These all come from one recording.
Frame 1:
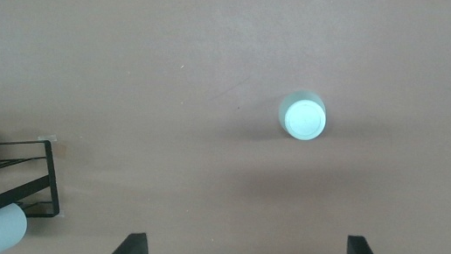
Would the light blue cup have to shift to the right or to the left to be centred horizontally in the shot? Left
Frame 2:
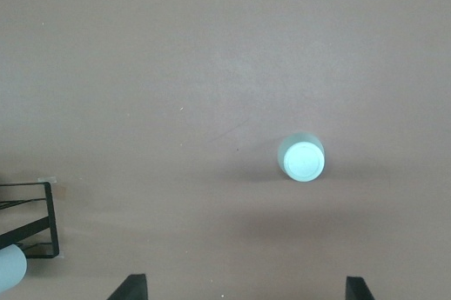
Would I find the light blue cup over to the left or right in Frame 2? Right
